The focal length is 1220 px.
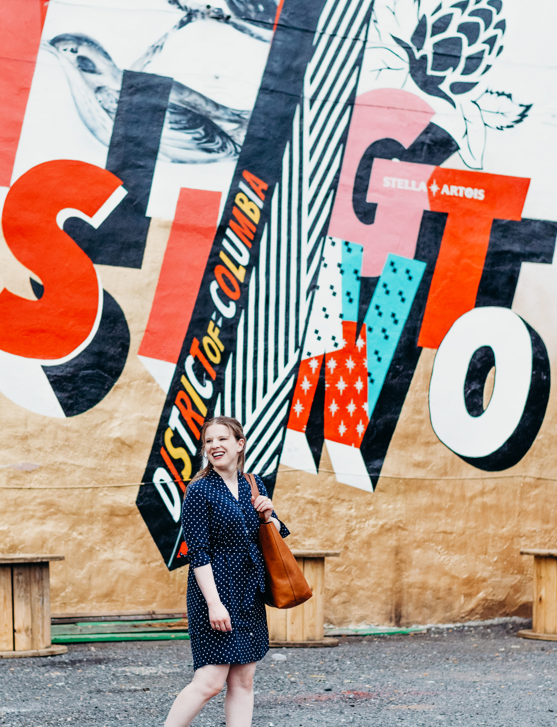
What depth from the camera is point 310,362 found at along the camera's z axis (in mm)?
9400

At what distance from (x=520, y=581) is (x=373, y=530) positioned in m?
1.38

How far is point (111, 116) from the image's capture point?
893 cm

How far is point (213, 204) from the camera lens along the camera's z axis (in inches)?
362

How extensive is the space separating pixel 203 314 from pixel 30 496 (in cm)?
184

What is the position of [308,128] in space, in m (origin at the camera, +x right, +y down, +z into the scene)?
(0.24, -1.84, 9.49)

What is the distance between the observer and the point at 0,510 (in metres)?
8.52

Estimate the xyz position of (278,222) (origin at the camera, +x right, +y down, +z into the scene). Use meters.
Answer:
(0.00, -1.09, 9.38)

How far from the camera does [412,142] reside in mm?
9820

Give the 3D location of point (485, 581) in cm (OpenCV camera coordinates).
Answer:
(166, 174, 991)

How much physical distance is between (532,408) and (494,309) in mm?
869

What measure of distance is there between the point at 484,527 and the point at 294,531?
163 centimetres

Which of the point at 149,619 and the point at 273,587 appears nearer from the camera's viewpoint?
the point at 273,587

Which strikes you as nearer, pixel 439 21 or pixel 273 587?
pixel 273 587

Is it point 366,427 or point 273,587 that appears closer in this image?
point 273,587

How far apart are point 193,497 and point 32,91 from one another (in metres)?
4.78

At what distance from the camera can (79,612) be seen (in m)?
8.77

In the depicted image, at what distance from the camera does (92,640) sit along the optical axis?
869 cm

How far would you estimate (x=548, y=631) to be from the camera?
9468 millimetres

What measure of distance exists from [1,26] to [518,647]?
589 centimetres

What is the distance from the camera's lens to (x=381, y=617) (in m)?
9.59
